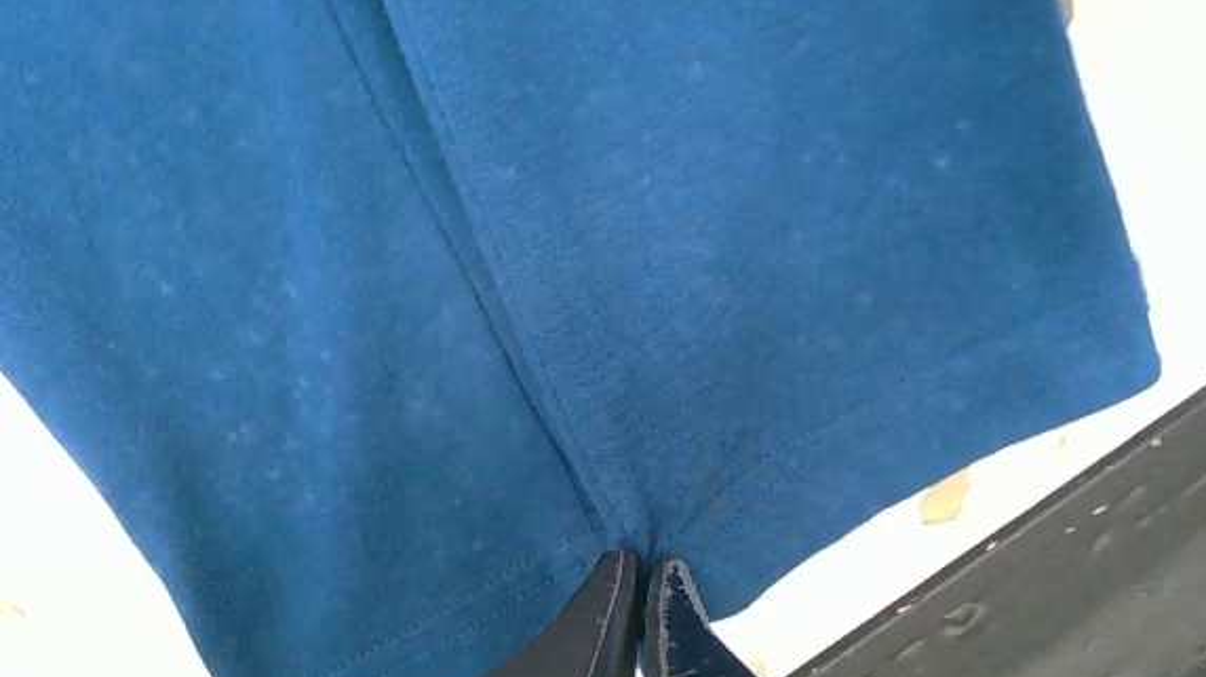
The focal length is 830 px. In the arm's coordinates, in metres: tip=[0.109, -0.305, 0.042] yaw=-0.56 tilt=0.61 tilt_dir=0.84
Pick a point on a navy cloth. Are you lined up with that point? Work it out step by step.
Navy cloth: pixel (448, 264)
Going straight down, the gripper lands at: (633, 529)
Offset right in the picture ≈ -0.036 m
Offset up in the picture ≈ 0.053 m
Picture right, in the arm's axes = (cos(yaw), sin(yaw)) = (cos(-0.56), sin(-0.56)) = (0.847, -0.531)
Picture up, in the arm's axes = (-sin(yaw), cos(yaw)) = (0.531, 0.847)
Move = offset right × picture right + offset up × picture up = -0.036 × (0.847, -0.531) + 0.053 × (0.531, 0.847) = (-0.002, 0.064) m
New position = tip + move = (0.109, -0.305) + (-0.002, 0.064) = (0.107, -0.241) m
Distance to move = √((-0.002)² + 0.064²) = 0.064 m
Lined up (within 0.02 m)? 0.064 ≥ 0.02, so no
